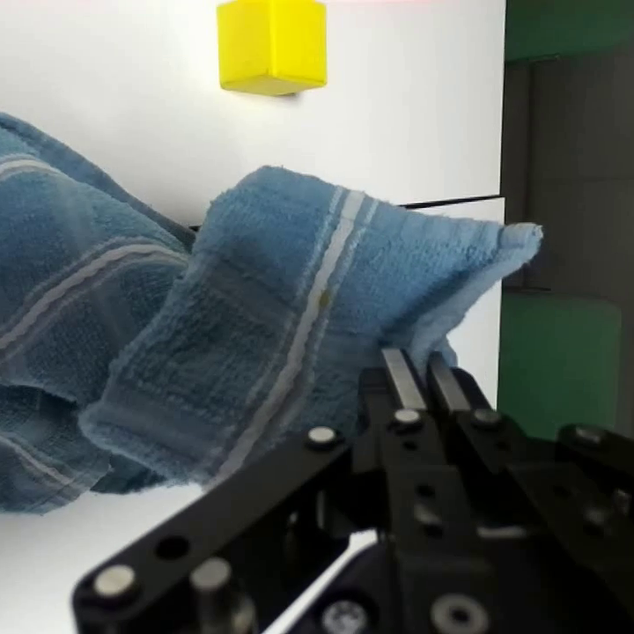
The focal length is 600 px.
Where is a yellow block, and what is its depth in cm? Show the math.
Location: (271, 49)
Edges: (217, 48), (326, 48)
Span in pixels = 326 − 217 = 109 px
Real span ≈ 6.6 cm
Distance = focal length × real span / span in pixels = 600 × 6.6 / 109 = 36.3 cm
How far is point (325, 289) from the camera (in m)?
0.171
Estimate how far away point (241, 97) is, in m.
0.394
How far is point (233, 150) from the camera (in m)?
0.394
